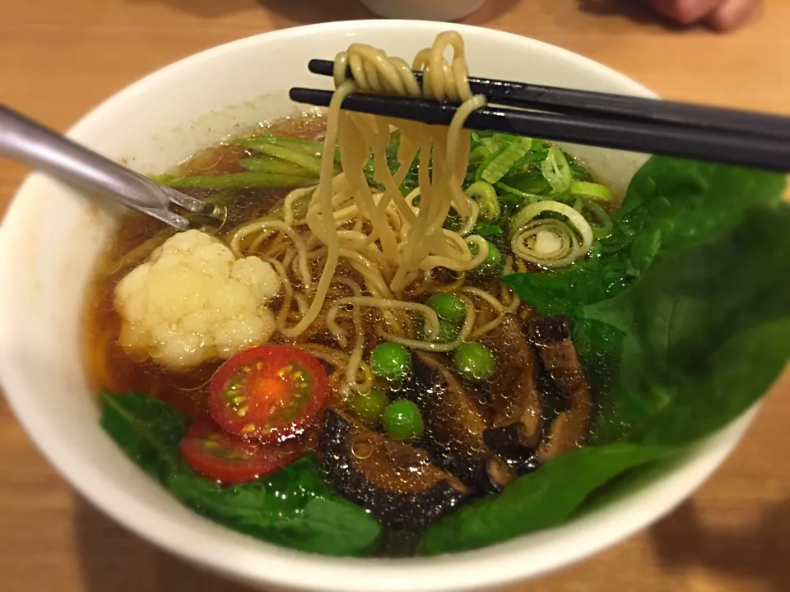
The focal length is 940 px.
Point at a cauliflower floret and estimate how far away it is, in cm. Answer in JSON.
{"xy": [195, 302], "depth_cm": 24.8}
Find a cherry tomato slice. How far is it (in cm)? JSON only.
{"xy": [233, 454], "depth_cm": 22.0}
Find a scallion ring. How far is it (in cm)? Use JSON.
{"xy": [550, 235], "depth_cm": 27.0}
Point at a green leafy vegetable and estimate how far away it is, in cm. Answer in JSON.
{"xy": [245, 504], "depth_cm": 20.4}
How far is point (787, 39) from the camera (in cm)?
36.8
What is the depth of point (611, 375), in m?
0.230
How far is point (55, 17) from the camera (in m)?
0.371
